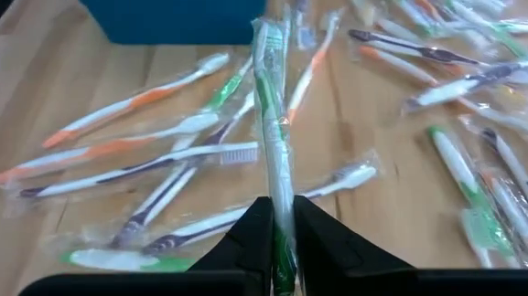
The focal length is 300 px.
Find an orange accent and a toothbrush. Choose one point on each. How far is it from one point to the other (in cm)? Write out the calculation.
Orange accent: at (64, 135), depth ≈ 25.3 cm
Toothbrush: at (210, 64), depth ≈ 29.9 cm
Offset in the image plane ≈ 14.0 cm
Depth offset = 29.9 − 25.3 = 4.6 cm
Straight-line distance = √(offset in the image plane² + depth offset²) = √(14.0² + 4.6²) = 14.7 cm
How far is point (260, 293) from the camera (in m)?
0.054
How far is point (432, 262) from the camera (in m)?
0.211
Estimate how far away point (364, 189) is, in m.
0.238
